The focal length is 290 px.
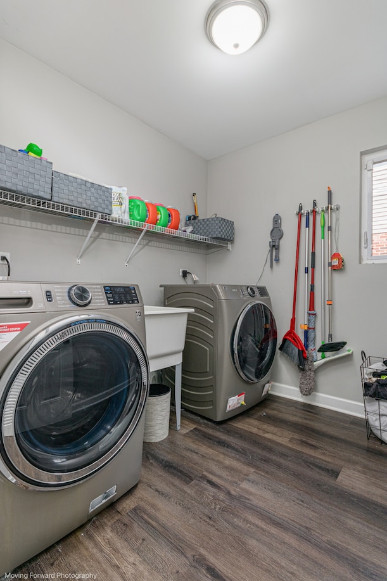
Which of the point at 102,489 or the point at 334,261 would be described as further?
the point at 334,261

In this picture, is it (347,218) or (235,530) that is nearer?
(235,530)

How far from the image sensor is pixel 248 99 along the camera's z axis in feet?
7.13

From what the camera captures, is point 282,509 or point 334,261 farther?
point 334,261

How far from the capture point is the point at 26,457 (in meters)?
0.94

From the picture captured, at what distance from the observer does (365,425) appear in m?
2.07

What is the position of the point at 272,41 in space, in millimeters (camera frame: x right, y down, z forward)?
(452, -1436, 1648)

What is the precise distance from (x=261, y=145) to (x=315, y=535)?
2900 millimetres

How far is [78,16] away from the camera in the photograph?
1525 mm

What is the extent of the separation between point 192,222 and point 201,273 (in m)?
0.59

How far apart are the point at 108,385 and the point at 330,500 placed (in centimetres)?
116

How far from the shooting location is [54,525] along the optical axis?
105cm

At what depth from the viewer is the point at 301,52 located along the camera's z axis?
173 cm

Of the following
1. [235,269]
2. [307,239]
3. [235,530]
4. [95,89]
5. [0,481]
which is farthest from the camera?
[235,269]

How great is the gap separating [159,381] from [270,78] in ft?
7.96

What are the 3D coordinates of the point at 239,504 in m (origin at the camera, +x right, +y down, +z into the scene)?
(0.21, 0.97, 1.31)

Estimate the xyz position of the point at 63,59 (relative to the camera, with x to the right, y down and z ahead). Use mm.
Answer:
(-831, -1473, 1815)

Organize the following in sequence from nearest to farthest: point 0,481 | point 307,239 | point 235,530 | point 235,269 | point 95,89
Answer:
1. point 0,481
2. point 235,530
3. point 95,89
4. point 307,239
5. point 235,269

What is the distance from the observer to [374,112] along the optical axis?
86.1 inches

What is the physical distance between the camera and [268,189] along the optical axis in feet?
9.00

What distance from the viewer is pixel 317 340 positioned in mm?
2437

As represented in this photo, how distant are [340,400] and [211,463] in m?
1.29

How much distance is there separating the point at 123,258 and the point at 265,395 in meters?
1.64
